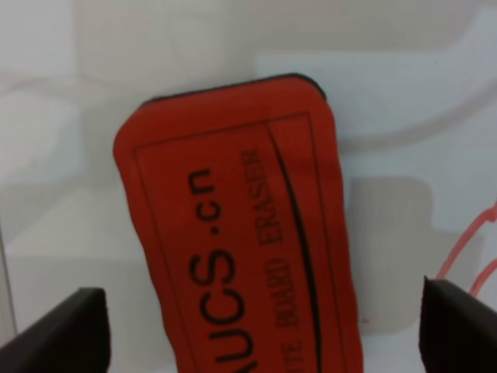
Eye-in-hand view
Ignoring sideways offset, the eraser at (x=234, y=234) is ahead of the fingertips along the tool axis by 1.0 centimeters.
